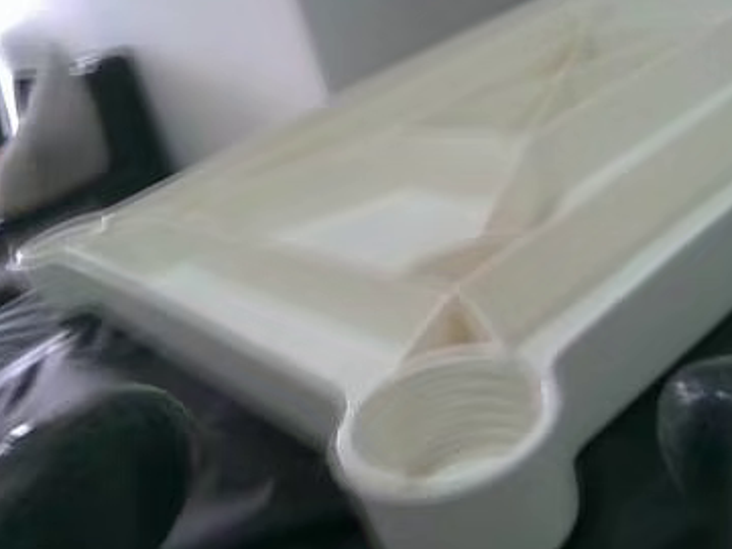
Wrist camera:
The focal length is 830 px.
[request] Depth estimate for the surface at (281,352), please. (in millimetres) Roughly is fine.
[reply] About 210 mm.
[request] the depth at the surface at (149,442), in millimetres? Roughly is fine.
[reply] About 89 mm.
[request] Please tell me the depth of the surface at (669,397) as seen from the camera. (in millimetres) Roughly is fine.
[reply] About 100 mm.
